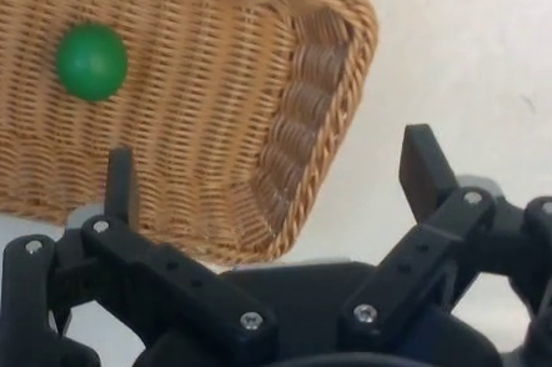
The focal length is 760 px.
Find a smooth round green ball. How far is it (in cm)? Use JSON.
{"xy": [93, 54], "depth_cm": 44.2}
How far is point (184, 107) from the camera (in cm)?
49.5
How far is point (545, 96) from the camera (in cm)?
49.6
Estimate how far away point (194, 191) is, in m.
0.529
